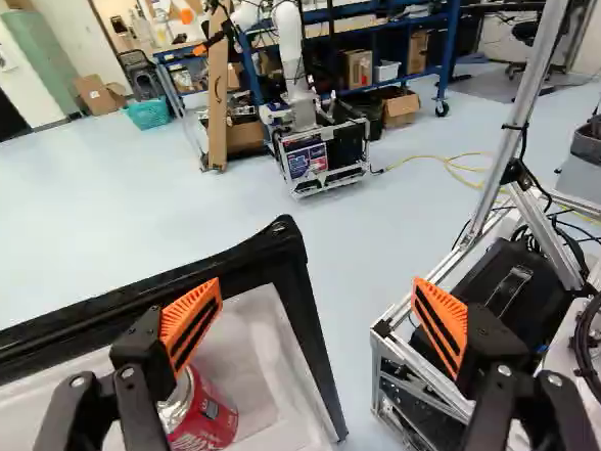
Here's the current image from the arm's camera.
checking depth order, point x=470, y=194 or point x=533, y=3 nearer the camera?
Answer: point x=470, y=194
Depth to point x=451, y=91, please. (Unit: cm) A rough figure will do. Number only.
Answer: 291
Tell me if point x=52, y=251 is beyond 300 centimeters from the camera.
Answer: Nope.
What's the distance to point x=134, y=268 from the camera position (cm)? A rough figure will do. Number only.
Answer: 144
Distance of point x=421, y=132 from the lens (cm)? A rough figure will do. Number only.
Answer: 218
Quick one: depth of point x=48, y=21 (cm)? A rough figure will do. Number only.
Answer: 493
